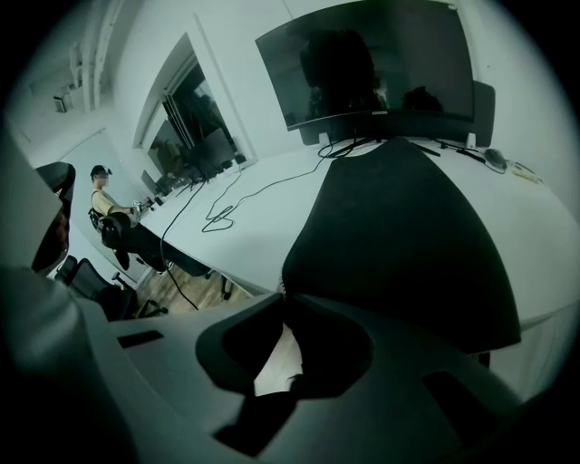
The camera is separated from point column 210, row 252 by 23 cm.
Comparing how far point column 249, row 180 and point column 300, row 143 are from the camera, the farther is point column 300, row 143.
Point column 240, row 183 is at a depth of 49 cm.
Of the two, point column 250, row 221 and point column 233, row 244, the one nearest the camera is point column 233, row 244.
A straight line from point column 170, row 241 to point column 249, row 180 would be 33 cm long.
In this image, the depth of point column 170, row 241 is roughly 34 cm.
